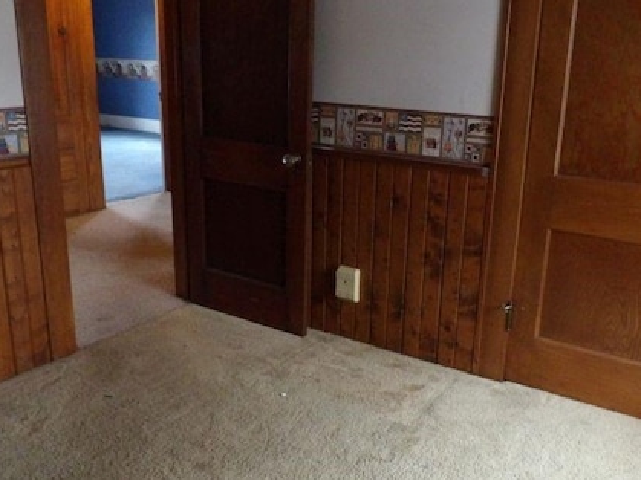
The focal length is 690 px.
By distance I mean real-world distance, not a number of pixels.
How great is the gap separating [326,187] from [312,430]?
3.67ft

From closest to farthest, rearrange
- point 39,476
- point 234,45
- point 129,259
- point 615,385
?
point 39,476
point 615,385
point 234,45
point 129,259

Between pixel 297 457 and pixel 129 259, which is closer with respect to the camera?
pixel 297 457

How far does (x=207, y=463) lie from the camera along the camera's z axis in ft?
7.31

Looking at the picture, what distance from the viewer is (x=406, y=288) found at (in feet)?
9.72

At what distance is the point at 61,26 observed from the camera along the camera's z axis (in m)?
4.88

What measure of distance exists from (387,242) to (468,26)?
0.93 m

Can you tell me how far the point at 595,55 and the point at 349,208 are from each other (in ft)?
3.83

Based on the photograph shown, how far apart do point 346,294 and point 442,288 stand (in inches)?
18.7

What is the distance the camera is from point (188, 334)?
3.22 meters

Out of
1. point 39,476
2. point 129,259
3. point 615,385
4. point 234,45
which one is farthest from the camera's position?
point 129,259

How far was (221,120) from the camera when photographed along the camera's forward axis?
10.6 ft

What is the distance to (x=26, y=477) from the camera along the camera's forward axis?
214 cm

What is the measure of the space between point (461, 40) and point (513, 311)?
1062 mm

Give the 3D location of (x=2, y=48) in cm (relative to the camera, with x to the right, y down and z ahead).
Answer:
(-113, -68, 251)

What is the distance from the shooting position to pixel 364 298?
3100 mm

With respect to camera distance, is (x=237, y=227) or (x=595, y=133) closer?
(x=595, y=133)

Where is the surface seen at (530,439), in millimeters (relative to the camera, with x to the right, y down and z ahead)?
(734, 699, 2396)

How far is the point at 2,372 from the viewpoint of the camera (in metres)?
2.73

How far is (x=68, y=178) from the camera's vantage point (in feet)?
16.8

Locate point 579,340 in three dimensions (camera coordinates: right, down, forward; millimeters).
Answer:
(985, 382, 2612)

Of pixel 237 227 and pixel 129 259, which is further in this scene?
pixel 129 259

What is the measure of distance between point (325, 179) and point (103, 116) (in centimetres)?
743
